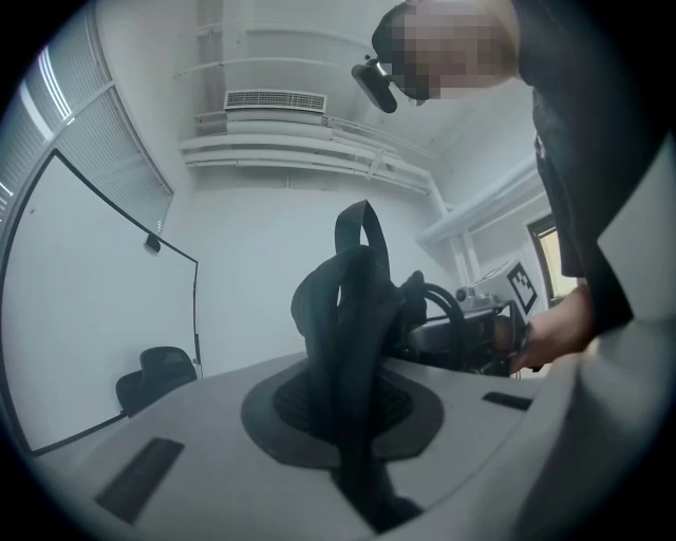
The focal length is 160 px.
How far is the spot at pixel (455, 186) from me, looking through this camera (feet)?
5.7
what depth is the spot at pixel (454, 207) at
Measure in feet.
5.6
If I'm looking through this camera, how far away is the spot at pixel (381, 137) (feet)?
5.6
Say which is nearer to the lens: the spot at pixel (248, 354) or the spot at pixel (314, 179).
spot at pixel (248, 354)
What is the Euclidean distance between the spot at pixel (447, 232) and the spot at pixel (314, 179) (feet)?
6.1
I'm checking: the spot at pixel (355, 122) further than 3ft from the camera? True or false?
true
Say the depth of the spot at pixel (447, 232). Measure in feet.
5.8
